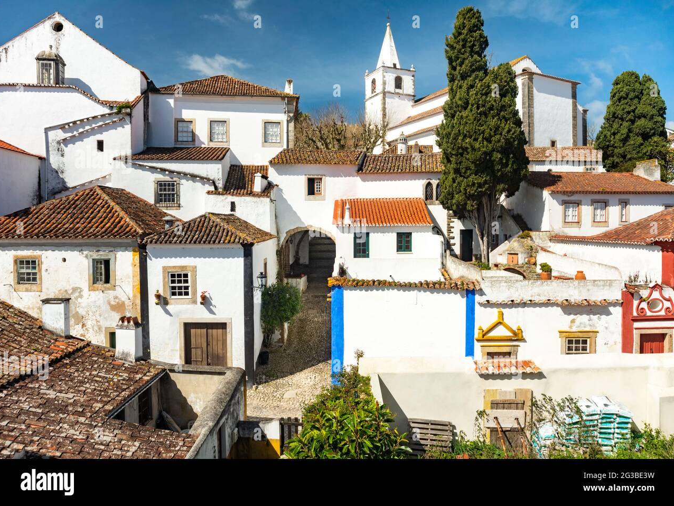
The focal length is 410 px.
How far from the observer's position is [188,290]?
1326cm

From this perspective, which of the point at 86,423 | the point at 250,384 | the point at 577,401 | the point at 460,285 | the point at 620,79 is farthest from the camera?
the point at 620,79

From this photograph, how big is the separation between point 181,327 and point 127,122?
12.7m

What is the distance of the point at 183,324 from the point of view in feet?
43.6

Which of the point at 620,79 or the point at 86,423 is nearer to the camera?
the point at 86,423

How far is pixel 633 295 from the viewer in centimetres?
1163

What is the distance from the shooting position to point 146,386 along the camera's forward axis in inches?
317

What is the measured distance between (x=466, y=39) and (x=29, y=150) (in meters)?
23.3

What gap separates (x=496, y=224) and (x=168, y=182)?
59.6 feet

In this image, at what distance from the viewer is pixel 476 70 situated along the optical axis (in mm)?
20538

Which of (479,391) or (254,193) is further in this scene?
(254,193)

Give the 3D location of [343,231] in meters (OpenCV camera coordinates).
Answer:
(0.31, -1.01, 19.03)

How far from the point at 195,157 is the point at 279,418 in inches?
629

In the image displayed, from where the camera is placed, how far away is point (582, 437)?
772 cm

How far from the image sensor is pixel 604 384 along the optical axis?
337 inches

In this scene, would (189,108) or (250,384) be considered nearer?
(250,384)

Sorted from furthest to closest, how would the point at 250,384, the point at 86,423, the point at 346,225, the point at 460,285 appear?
the point at 346,225 → the point at 250,384 → the point at 460,285 → the point at 86,423

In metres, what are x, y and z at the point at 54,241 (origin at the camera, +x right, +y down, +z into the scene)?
(-9.10, -0.36, 13.11)

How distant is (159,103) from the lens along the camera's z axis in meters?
24.0

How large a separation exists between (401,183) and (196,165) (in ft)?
34.9

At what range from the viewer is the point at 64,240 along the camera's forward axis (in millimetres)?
13050

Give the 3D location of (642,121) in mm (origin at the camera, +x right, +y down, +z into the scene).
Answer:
(20578, -8822, 27333)
